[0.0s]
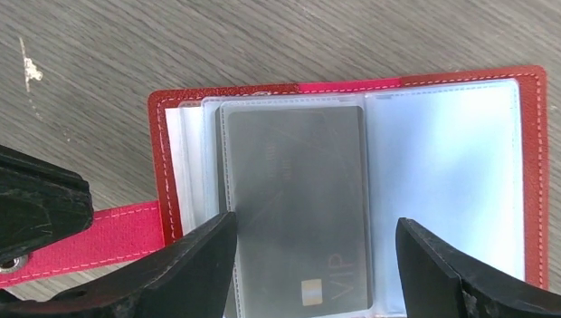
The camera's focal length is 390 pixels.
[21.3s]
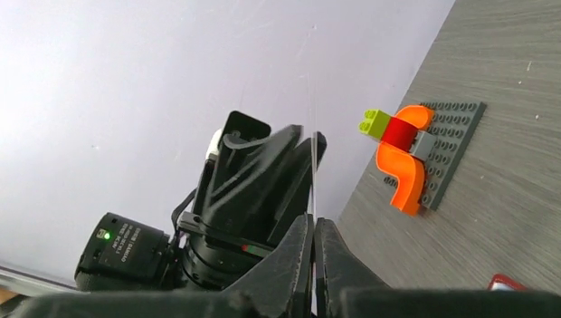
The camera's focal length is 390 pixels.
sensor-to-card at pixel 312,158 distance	22 cm
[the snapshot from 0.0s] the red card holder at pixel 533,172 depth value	15 cm
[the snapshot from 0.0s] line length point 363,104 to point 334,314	9 cm
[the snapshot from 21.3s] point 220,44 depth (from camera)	63 cm
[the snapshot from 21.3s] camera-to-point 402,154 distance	47 cm
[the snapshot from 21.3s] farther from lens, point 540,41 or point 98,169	Point 98,169
